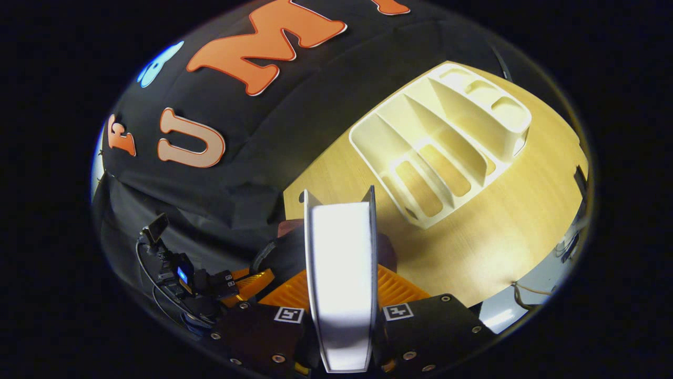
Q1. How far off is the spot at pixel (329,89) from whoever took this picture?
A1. 42.8 cm

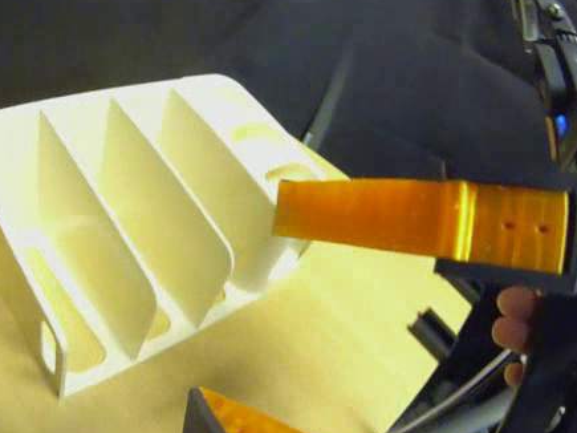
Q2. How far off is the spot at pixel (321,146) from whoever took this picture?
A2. 138.4 cm

